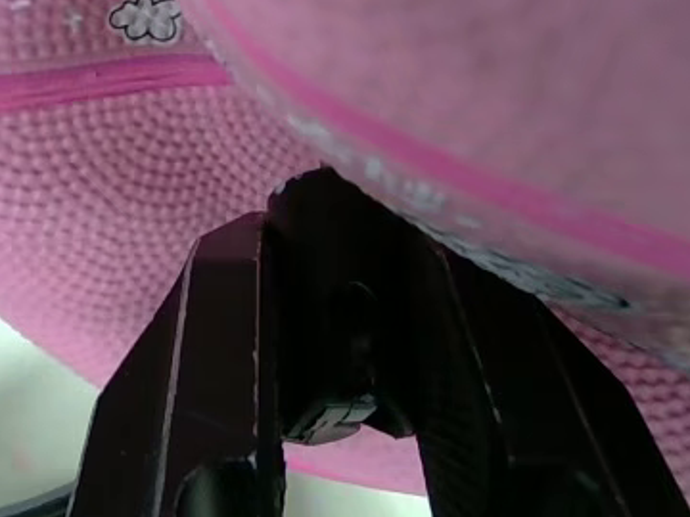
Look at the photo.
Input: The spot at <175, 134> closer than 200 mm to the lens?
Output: Yes.
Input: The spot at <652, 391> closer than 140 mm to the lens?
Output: Yes.
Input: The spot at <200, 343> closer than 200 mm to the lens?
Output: Yes.
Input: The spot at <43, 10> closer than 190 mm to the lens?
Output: Yes.
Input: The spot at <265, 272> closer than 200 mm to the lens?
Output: Yes.
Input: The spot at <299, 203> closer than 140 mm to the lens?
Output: Yes.
